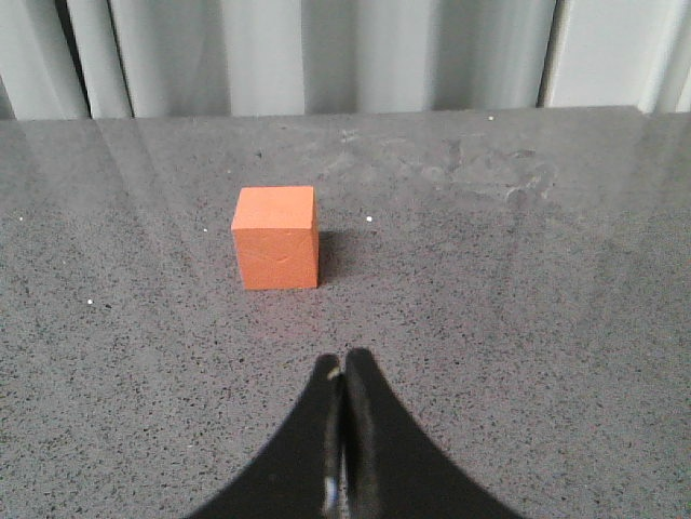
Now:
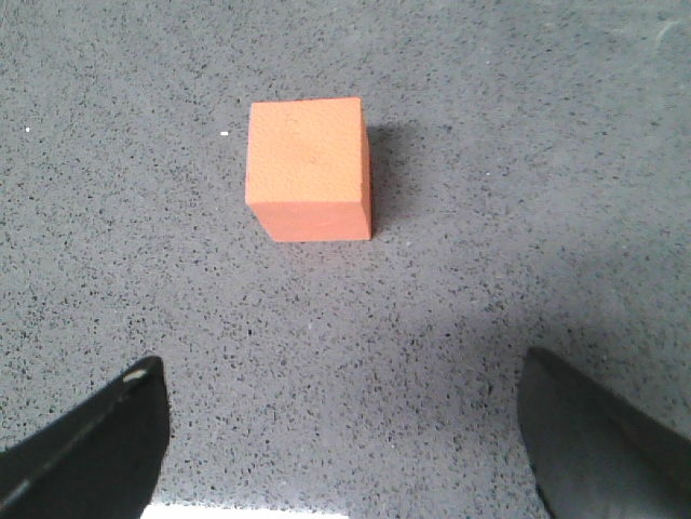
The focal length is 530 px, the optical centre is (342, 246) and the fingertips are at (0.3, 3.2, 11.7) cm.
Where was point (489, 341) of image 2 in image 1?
[405, 342]
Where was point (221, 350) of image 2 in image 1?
[190, 354]
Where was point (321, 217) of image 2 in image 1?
[281, 251]
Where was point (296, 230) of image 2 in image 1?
[262, 270]
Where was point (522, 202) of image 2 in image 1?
[425, 268]
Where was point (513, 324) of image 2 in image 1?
[422, 332]
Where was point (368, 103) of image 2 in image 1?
[320, 220]
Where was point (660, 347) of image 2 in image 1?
[531, 343]
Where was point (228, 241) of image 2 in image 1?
[207, 290]
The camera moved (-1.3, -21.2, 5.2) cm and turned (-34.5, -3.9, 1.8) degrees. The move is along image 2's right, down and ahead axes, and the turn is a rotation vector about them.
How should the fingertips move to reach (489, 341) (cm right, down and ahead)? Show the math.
Same point in image 1: (405, 342)
Lens distortion: small
With the camera's turn undone = (405, 342) rotated by (34.5, 3.9, -1.8) degrees = (448, 4)
Shift in y = 4 - 341 = -337 px
Pixels from centre = 4 - 246 = -242 px
Depth = (focal length * move down - pixels from centre * move ahead) / shift = (530 * (-21.2) - (-242) * 5.2) / (-337) = (-11236 - (-1258.4)) / (-337) = -9977.6 / (-337) = 29.6 cm
Right of the camera = (x - centre x) * depth / focal length = (489 - 342) * 29.6 / 530 = 8.2 cm
Down from the camera = (y - centre y) * depth / focal length = (341 - 246) * 29.6 / 530 = 5.3 cm
Offset = (right, down, depth) - fingertips = (8.2, 5.3, 29.6) - (0.3, 3.2, 11.7) = (7.9, 2.1, 17.9) cm
If I closed now, would that point be between the fingertips? no
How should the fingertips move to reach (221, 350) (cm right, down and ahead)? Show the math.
Same point in image 1: (190, 354)
Lens distortion: small
With the camera's turn undone = (190, 354) rotated by (34.5, 3.9, -1.8) degrees = (220, 27)
Shift in y = 27 - 350 = -323 px
Pixels from centre = 27 - 246 = -219 px
Depth = (focal length * move down - pixels from centre * move ahead) / shift = (530 * (-21.2) - (-219) * 5.2) / (-323) = (-11236 - (-1138.8)) / (-323) = -10097.2 / (-323) = 31.3 cm
Right of the camera = (x - centre x) * depth / focal length = (221 - 342) * 31.3 / 530 = -7.1 cm
Down from the camera = (y - centre y) * depth / focal length = (350 - 246) * 31.3 / 530 = 6.1 cm
Offset = (right, down, depth) - fingertips = (-7.1, 6.1, 31.3) - (0.3, 3.2, 11.7) = (-7.4, 2.9, 19.6) cm
If I closed now, would that point be between the fingertips? no
